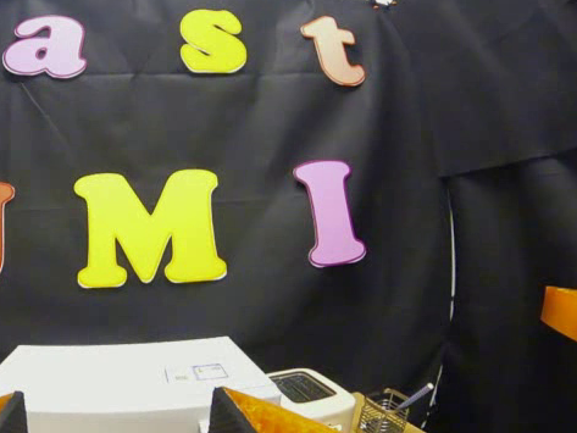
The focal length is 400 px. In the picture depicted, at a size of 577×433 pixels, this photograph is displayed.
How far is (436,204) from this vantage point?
1146 millimetres

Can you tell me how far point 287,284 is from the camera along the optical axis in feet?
3.02

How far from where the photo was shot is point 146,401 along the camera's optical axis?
1.258 feet

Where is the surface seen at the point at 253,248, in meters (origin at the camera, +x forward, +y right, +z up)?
(0.913, -0.082, -0.084)

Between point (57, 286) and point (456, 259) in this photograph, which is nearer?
point (57, 286)

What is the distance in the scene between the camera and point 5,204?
697 mm

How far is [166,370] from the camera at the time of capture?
50.0 centimetres

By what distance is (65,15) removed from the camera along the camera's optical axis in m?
0.81

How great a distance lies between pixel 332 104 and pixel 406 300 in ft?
2.12

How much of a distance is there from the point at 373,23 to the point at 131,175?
42.26 inches

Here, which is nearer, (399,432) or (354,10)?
(399,432)

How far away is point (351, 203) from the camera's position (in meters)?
1.04

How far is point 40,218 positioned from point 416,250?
99.4cm

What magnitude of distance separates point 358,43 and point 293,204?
714mm

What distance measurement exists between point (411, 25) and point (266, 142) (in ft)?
2.72

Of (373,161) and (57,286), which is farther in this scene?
(373,161)

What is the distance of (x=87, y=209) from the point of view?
2.584 ft

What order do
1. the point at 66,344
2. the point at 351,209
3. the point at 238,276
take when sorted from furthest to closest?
the point at 351,209 > the point at 238,276 > the point at 66,344

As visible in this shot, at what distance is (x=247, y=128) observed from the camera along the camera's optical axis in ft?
3.22

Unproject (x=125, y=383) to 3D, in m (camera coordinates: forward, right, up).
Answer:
(0.432, -0.194, -0.251)

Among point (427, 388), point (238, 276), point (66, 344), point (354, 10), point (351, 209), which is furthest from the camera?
point (354, 10)

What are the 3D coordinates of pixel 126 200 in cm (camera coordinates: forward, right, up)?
(82.7, -36.5, 4.2)

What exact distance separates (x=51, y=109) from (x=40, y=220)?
1.043ft
